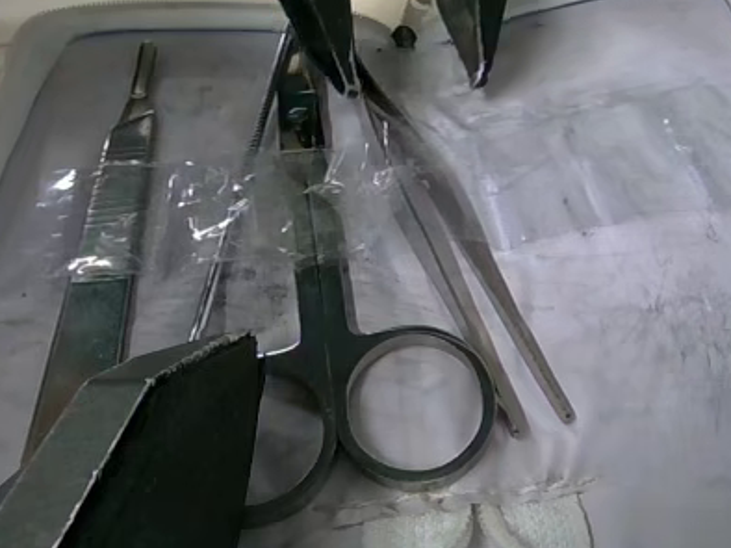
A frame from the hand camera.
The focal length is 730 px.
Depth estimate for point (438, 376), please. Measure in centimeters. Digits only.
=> 11
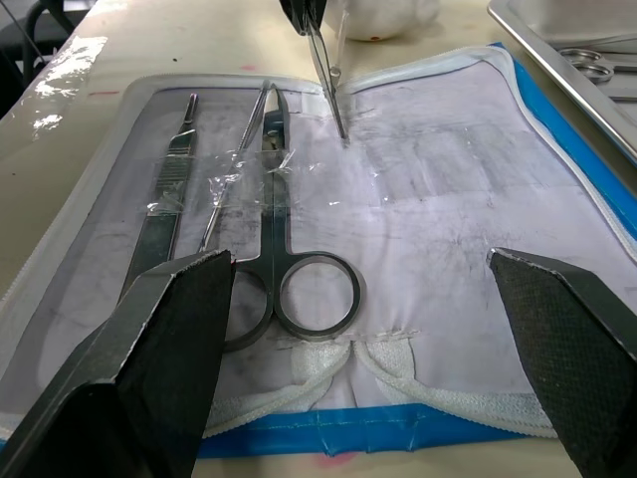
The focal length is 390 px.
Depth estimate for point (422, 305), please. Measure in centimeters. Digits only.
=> 10
